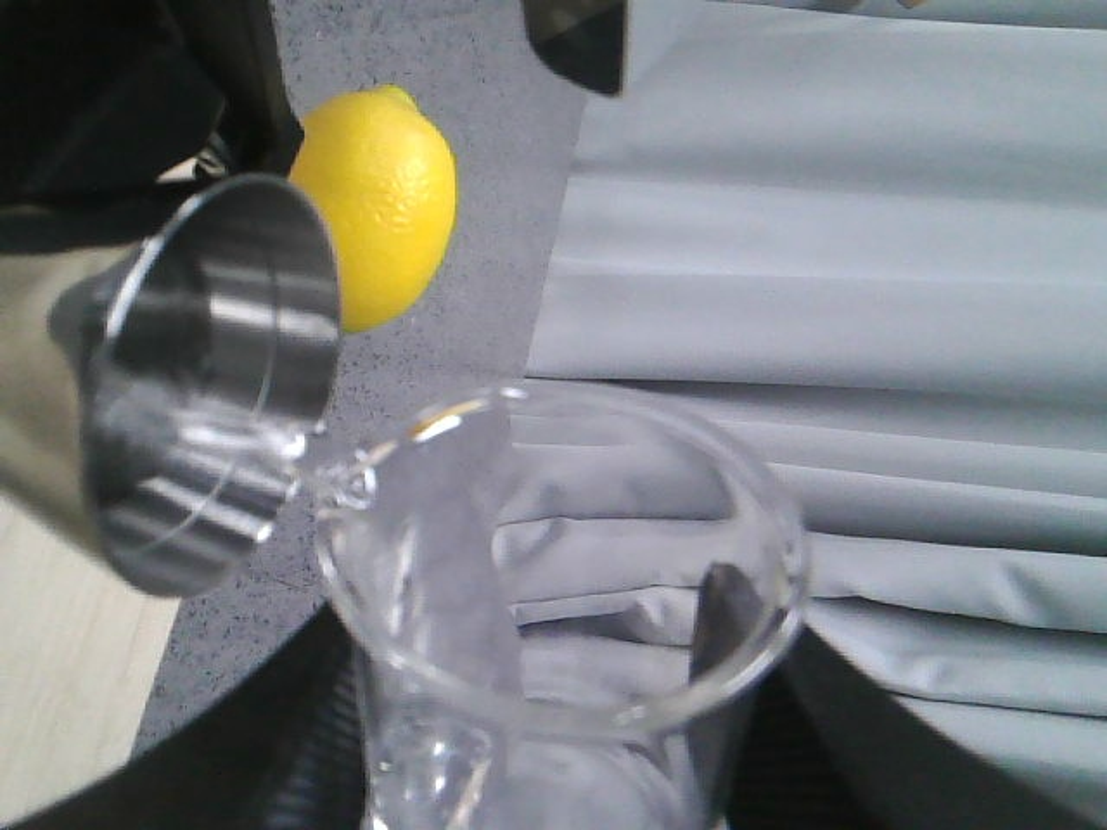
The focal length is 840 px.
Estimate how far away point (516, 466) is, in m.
0.10
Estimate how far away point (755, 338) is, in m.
0.63
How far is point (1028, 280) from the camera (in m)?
0.60
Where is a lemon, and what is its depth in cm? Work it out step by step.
Position in the image: (374, 163)
Endpoints: (345, 93), (418, 298)
Size in pixels = √((418 - 345)² + (298 - 93)²) = 218 px
Real size ≈ 7.2 cm
Distance from the camera = focal length × real size / size in pixels = 840 × 7.2 / 218 = 27.7 cm
